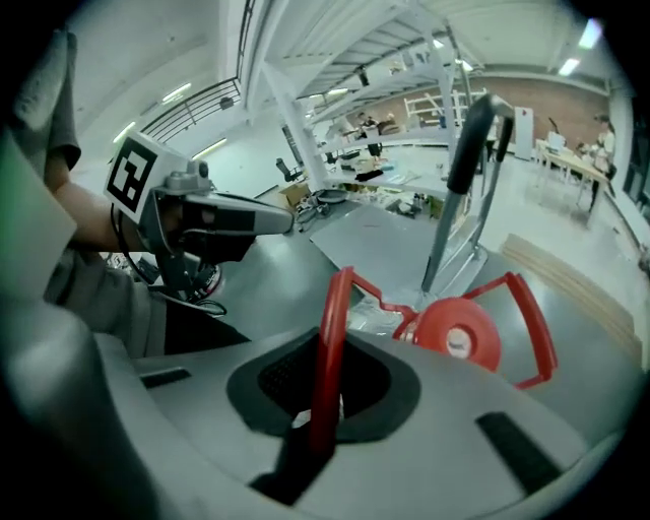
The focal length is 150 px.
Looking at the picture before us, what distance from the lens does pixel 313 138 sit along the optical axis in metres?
1.973

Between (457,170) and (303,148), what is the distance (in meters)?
2.446

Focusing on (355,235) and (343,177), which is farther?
(343,177)

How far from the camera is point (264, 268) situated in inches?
63.01

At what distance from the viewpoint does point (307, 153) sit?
81.76 inches

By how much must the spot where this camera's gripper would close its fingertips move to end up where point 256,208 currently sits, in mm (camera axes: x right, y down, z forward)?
(-60, -97, 27)

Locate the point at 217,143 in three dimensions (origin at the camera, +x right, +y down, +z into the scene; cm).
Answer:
(-361.5, -369.1, 373.6)

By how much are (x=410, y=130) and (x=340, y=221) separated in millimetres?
960

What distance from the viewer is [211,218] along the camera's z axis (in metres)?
0.126

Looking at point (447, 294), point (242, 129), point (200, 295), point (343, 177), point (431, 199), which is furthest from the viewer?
point (242, 129)

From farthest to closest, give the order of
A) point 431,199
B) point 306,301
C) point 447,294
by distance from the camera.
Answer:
point 431,199 > point 306,301 > point 447,294

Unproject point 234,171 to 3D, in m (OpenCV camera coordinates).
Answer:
(-3.351, -3.031, 4.595)

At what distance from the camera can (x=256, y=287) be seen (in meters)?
1.415

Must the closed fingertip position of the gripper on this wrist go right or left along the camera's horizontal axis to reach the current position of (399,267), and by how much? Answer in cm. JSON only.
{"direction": "right", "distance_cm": 38.6}

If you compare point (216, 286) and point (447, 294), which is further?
point (216, 286)

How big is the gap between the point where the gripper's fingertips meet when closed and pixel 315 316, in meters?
0.948

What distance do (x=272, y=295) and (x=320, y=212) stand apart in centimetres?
119.1

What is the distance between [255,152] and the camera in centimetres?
460.8

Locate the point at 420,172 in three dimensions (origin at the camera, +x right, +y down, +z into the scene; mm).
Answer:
(928, -833, 1282)

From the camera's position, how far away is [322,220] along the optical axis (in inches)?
74.36

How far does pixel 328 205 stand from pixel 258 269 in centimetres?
129.2

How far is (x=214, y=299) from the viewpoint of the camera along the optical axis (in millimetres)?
1540

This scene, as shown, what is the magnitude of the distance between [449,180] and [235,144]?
6.428m

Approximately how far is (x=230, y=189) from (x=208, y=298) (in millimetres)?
4848

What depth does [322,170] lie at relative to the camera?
229.2 centimetres

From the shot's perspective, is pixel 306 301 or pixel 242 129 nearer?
pixel 306 301

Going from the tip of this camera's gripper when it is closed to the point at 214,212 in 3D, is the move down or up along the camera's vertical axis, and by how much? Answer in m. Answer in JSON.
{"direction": "up", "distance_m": 0.093}
